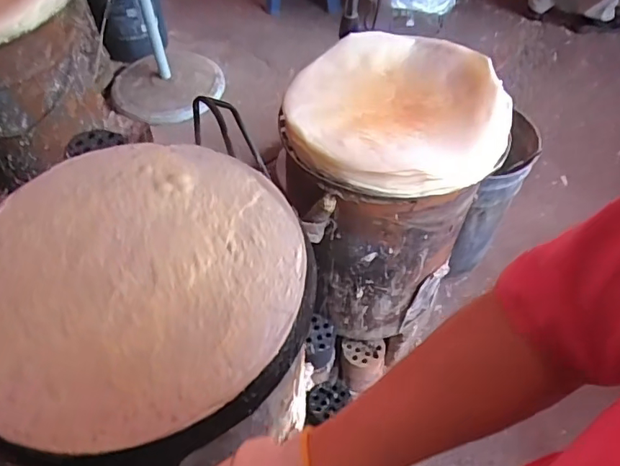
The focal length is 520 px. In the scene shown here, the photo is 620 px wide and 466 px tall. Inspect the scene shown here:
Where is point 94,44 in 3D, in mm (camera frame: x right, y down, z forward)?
(-1083, -948, 2610)

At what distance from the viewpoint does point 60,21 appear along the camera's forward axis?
1161 millimetres

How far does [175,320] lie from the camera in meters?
0.538

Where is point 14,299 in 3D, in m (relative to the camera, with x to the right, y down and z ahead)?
(-0.326, 0.073, 0.573)

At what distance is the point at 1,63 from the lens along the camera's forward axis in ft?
3.297

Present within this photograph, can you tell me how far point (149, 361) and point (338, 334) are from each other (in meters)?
0.751

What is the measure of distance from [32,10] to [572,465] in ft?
3.398

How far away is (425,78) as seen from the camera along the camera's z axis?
3.310 feet

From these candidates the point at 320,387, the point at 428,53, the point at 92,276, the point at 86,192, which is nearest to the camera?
the point at 92,276

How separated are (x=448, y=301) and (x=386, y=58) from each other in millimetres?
809

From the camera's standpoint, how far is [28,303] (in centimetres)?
56.9

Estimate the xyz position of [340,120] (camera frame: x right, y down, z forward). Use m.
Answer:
(0.055, -0.199, 0.914)

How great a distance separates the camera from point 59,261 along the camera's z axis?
60.6 cm

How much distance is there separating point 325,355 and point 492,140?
56.5cm

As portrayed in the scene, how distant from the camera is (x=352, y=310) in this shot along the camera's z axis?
1130 mm

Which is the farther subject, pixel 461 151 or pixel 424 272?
pixel 424 272

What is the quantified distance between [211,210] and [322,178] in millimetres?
285

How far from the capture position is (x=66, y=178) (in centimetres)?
68.4

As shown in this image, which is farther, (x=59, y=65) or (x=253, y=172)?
(x=59, y=65)

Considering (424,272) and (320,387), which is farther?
(320,387)

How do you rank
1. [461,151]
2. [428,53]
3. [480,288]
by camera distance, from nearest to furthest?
[461,151], [428,53], [480,288]

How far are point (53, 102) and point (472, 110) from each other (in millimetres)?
871

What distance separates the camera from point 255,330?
0.538 metres
